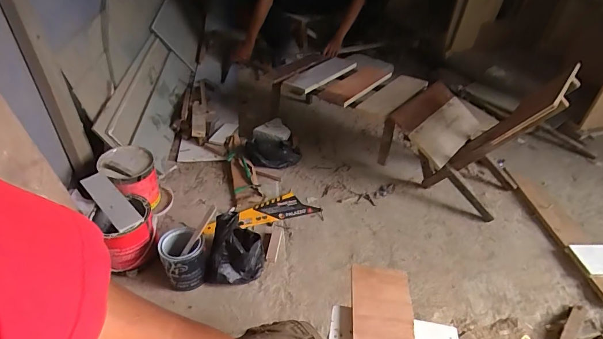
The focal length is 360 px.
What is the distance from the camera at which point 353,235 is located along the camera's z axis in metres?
1.086

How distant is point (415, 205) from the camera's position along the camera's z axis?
121.3 centimetres

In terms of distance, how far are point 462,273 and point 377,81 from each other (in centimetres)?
76.6

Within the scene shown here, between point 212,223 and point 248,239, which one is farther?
point 212,223

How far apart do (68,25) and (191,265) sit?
0.880 meters

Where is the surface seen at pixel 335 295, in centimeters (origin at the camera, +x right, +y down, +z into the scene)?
(8.4, 31.3, 90.6)

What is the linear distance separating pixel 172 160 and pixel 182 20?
4.088ft

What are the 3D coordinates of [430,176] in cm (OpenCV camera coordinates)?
(43.7, 2.2, 123.1)

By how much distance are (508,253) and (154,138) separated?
122.3 centimetres

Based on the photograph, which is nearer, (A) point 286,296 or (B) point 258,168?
(A) point 286,296

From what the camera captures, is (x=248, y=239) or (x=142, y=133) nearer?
(x=248, y=239)

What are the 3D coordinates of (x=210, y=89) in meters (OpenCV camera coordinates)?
(-0.443, -0.390, 1.769)

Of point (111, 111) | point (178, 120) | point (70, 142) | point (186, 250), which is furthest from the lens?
point (178, 120)

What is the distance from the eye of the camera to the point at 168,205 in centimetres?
112.5

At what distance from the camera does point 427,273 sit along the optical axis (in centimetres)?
100.4

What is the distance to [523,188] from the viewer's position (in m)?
1.297

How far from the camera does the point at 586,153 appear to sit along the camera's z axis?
4.979ft

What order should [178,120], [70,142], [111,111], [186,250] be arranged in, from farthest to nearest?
[178,120] → [111,111] → [70,142] → [186,250]

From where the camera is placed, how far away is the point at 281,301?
90.7cm

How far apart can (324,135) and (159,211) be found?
712mm

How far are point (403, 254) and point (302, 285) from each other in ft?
1.022

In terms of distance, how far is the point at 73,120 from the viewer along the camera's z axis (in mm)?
1053

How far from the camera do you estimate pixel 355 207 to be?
1186 millimetres
